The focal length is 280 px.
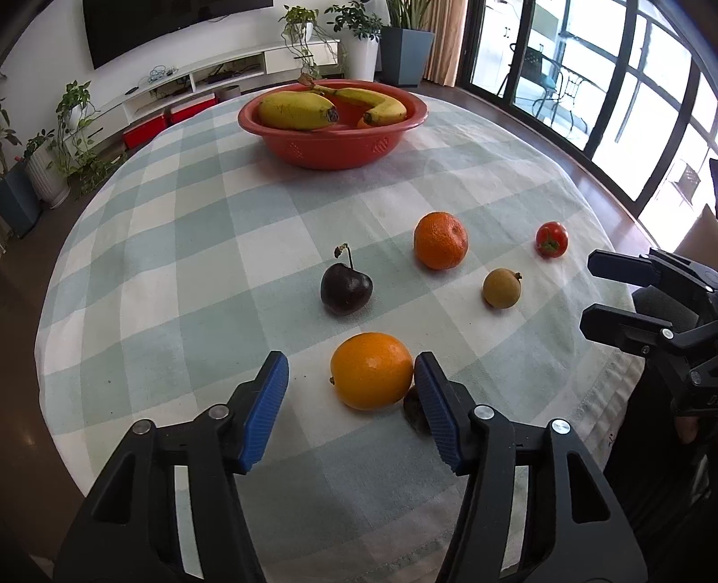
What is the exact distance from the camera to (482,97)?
73.18 inches

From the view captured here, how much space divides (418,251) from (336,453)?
0.433 feet

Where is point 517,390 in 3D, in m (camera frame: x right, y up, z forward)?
(0.102, -0.063, 0.138)

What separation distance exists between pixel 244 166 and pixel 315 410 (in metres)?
0.250

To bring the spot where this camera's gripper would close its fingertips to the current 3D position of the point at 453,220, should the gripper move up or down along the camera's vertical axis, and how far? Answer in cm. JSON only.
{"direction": "up", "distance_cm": 8.0}

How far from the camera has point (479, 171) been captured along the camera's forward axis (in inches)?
10.49

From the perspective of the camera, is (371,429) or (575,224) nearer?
(371,429)

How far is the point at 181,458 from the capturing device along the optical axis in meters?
0.057

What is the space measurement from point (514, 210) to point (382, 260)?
15.8 cm

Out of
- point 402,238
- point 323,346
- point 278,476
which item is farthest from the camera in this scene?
point 402,238

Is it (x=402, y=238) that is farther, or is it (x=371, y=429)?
(x=402, y=238)

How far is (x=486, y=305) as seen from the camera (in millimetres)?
173

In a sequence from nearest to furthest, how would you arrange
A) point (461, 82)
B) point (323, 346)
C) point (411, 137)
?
point (323, 346) → point (411, 137) → point (461, 82)

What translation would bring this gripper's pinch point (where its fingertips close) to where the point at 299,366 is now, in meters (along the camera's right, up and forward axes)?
(-0.028, -0.009, 0.018)

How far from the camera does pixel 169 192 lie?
0.238 meters

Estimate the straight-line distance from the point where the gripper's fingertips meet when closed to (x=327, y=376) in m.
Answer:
0.024

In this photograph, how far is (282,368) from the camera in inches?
4.27

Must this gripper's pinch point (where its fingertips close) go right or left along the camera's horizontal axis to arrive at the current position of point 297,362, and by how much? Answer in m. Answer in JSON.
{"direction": "left", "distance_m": 0.029}

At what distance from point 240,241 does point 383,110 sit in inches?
6.61

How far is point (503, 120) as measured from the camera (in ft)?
5.226

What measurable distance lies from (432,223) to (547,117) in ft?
8.098

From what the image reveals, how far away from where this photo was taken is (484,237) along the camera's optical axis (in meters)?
0.209

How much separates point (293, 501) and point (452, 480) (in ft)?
0.266

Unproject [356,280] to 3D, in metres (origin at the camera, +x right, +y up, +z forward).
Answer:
(0.004, 0.004, 0.158)

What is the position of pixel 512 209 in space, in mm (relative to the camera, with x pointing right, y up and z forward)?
(161, 77, 233)

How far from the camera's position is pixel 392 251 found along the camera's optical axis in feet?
0.646
